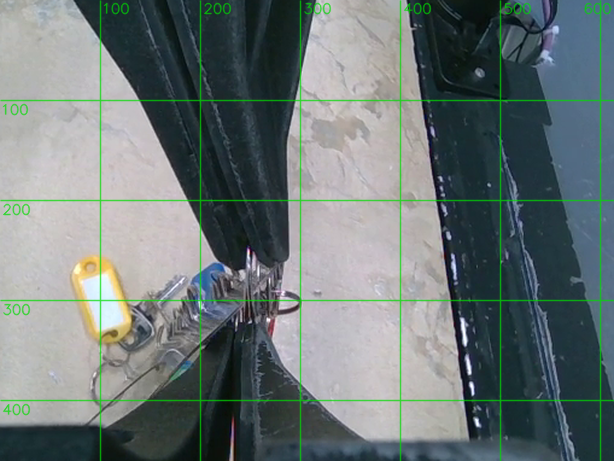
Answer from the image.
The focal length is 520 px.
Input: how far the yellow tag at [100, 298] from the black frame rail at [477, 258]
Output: 25.5 cm
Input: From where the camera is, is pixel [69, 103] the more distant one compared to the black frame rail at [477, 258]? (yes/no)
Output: No
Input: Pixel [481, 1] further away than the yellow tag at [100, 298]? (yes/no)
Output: Yes
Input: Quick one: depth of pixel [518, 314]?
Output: 36.5 cm
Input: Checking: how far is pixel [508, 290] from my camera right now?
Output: 37.2 cm
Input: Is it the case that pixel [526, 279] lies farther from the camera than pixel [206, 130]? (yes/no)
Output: Yes
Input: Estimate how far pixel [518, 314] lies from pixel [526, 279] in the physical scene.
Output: 3.0 cm
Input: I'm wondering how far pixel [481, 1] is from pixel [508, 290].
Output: 24.6 cm
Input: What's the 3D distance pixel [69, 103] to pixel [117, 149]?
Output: 4.2 cm
